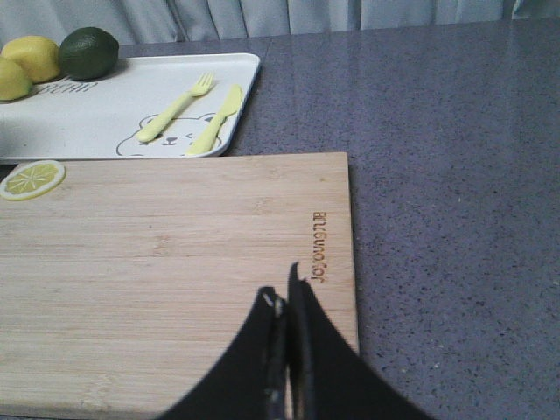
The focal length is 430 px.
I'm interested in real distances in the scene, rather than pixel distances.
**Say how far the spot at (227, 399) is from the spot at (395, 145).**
Roughly 39.0 centimeters.

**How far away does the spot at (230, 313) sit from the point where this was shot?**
Roughly 27.2 centimeters from the viewpoint.

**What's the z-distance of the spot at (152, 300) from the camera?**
28.6 centimeters, roughly.

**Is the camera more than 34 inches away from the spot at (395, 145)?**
No.

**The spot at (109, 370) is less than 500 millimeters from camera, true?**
Yes.

